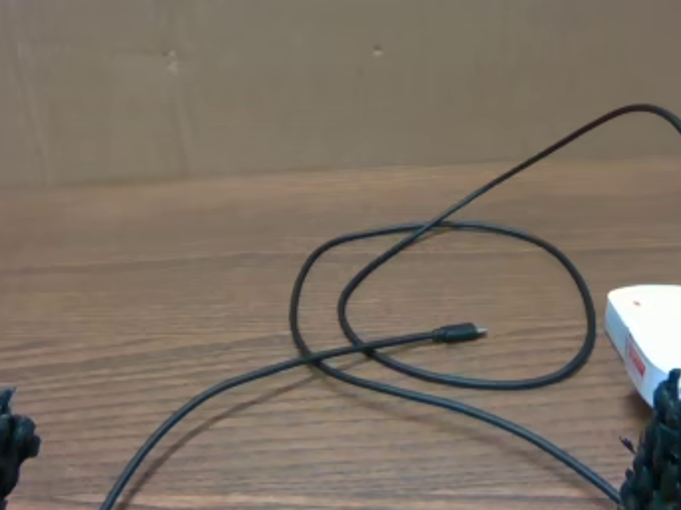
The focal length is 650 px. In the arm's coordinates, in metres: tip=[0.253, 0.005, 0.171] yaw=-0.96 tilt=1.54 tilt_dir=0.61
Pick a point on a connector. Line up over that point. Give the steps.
Connector: pixel (453, 333)
Going straight down, the gripper lands: below the image
Gap right in the image ≈ 0.059 m
Gap up in the image ≈ 0.243 m
Image right, in the arm's axes = (cos(yaw), sin(yaw)) = (cos(-0.96), sin(-0.96)) = (0.574, -0.819)
Image up, in the arm's axes = (-sin(yaw), cos(yaw)) = (0.819, 0.574)
Move = gap right · image right + gap up · image up = 0.059 · (0.574, -0.819) + 0.243 · (0.819, 0.574) = (0.233, 0.091) m
New position = tip + move = (0.253, 0.005) + (0.233, 0.091) = (0.486, 0.096) m
Distance to move = √(0.233² + 0.091²) = 0.250 m
Lined up to begin with (within 0.02 m)? 0.250 ≥ 0.02, so no
